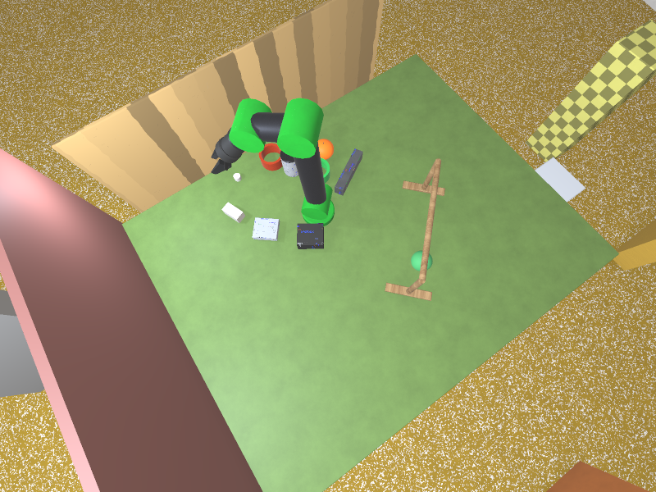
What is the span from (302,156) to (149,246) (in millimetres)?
766

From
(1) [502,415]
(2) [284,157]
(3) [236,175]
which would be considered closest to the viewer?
(2) [284,157]

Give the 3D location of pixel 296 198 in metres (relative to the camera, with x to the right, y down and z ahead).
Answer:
(-0.122, -0.185, 1.279)

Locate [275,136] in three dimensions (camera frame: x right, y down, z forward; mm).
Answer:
(-127, -267, 806)

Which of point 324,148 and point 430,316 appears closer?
point 430,316

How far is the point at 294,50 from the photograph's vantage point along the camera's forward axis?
1422mm

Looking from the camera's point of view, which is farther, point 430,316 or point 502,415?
point 502,415

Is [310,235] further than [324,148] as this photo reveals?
No

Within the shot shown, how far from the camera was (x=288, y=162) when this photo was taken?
120.6cm

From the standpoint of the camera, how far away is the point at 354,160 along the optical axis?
1.270m

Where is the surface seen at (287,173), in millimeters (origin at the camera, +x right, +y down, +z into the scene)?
(-158, -282, 1287)

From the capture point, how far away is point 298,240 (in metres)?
1.174

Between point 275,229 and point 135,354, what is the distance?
0.591 meters

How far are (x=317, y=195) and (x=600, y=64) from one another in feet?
5.512

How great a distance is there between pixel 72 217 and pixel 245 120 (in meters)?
0.572

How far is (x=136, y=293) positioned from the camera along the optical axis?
101.1 centimetres

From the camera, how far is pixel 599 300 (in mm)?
1940

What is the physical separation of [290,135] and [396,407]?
870 millimetres

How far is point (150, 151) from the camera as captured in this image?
1404 mm

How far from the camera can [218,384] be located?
1.077 metres

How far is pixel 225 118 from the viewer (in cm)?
150.0

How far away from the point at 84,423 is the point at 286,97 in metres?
1.498

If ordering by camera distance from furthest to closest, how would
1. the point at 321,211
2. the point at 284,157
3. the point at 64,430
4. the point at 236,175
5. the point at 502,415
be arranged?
the point at 502,415 > the point at 236,175 > the point at 284,157 > the point at 321,211 > the point at 64,430
